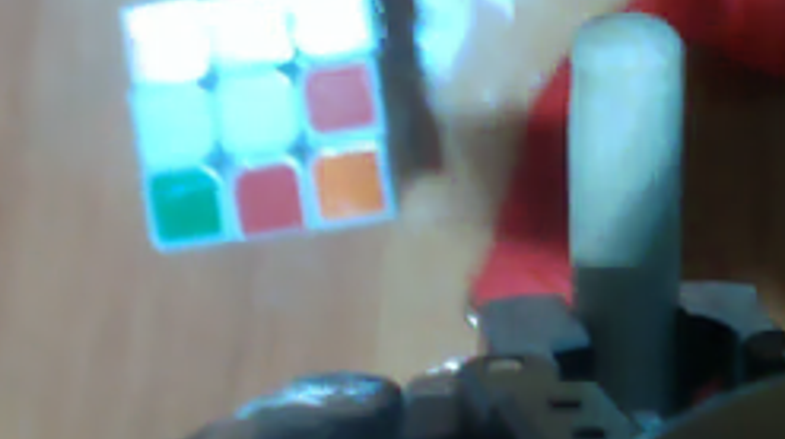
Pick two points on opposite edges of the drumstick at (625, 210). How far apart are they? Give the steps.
Physical span ~ 1.3 cm
Endpoints: (571, 210), (683, 212)
Span in pixels = sqrt((683 - 571)**2 + (212 - 210)**2) = 112 px
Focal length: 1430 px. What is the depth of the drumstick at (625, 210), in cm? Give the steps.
Depth = focal length * physical span / span in pixels = 1430 * 1.3 / 112 = 16.6 cm
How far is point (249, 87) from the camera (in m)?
0.31
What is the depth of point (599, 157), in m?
0.16
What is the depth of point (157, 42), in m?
0.31
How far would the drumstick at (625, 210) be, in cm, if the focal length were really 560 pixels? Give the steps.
Depth = focal length * physical span / span in pixels = 560 * 1.3 / 112 = 6.5 cm
